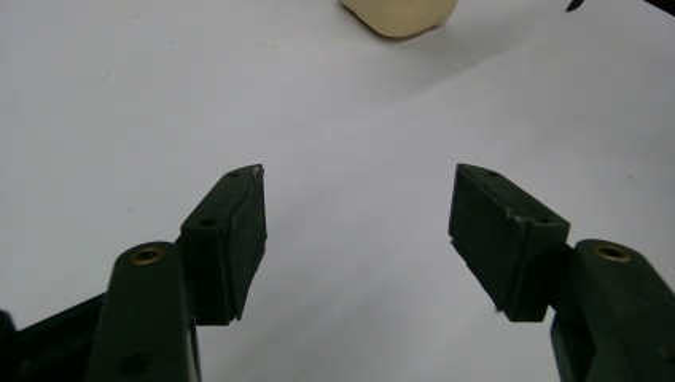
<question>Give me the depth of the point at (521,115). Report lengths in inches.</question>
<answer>Looks like 10.1 inches.</answer>
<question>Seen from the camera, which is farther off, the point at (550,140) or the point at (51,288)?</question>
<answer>The point at (550,140) is the more distant one.</answer>
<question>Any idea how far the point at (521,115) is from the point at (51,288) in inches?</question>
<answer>Straight line: 11.8 inches.</answer>
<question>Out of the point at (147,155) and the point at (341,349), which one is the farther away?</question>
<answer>The point at (147,155) lies farther out.</answer>
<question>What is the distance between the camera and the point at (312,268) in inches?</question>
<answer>Estimated at 6.7 inches.</answer>
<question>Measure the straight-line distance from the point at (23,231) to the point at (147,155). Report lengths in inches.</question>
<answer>They're about 2.5 inches apart.</answer>
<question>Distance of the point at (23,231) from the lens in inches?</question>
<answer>6.3 inches or so.</answer>
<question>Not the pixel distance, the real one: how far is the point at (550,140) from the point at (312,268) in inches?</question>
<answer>7.7 inches</answer>
